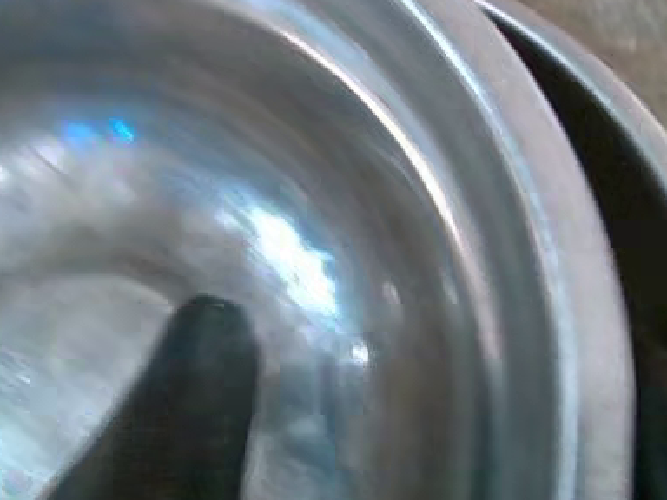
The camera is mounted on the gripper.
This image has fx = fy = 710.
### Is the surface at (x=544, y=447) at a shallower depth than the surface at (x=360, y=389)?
yes

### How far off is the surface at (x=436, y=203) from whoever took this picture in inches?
approx. 4 inches

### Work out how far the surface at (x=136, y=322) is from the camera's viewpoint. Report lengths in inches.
approx. 5 inches

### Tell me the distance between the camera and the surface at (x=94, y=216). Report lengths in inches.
approx. 5 inches

